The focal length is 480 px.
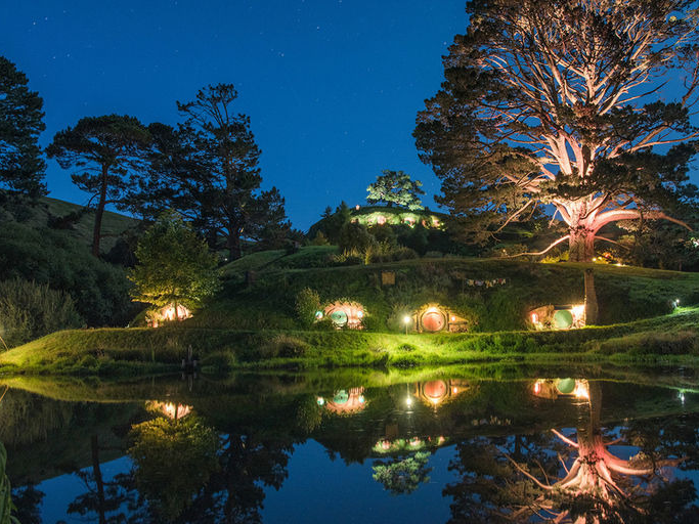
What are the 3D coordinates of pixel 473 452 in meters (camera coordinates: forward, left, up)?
(6.29, -1.63, -2.51)

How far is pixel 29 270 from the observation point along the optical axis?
35.0 m

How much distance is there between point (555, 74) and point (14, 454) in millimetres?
32992

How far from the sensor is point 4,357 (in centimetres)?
2133

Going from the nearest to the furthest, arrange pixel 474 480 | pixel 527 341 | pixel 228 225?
pixel 474 480 → pixel 527 341 → pixel 228 225

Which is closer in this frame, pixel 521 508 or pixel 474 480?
pixel 521 508

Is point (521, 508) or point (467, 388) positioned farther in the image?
point (467, 388)

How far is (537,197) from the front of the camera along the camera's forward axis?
29.7 metres

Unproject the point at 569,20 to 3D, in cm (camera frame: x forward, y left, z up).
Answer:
(2696, -1252, 1370)

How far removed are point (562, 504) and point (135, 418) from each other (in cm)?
830

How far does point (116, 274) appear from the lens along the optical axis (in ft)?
138

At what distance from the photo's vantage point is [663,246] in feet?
106

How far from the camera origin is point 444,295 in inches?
1122

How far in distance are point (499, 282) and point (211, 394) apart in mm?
21429

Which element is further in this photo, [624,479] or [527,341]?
[527,341]

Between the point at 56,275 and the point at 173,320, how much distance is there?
14.6 metres

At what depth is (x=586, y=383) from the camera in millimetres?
12365

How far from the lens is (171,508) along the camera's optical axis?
4796 mm

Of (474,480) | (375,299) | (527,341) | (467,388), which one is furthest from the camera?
(375,299)

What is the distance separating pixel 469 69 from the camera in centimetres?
2874

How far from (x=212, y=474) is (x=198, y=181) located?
44950 mm

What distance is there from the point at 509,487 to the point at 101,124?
4496 centimetres

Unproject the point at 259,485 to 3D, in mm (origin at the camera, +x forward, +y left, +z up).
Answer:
(5430, 1003, -2502)
